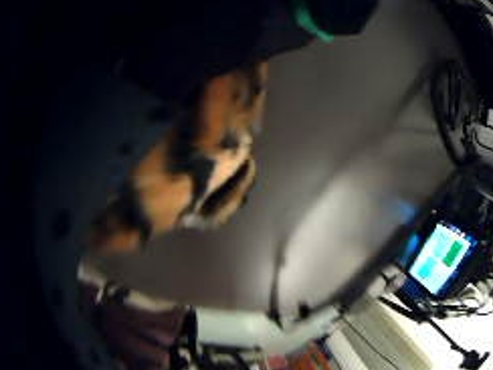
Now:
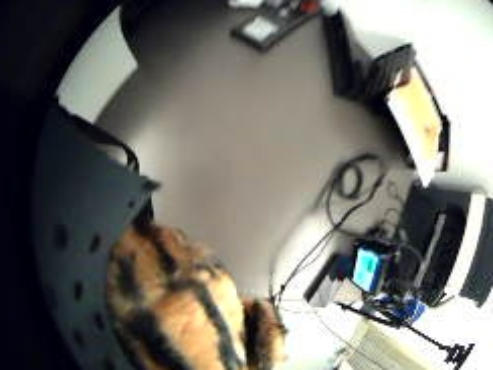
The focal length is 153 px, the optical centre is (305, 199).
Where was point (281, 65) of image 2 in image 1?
out of view
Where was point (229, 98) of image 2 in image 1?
out of view
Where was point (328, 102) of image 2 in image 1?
out of view
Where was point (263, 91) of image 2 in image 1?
out of view
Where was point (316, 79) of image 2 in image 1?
out of view
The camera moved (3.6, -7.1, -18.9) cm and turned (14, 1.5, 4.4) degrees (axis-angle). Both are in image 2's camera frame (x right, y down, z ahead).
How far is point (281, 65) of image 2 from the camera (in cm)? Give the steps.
Match in image 1: out of view, so can't triangulate
Depth ≈ 23.4 cm
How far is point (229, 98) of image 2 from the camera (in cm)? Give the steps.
Match in image 1: out of view, so can't triangulate
Depth ≈ 20.7 cm
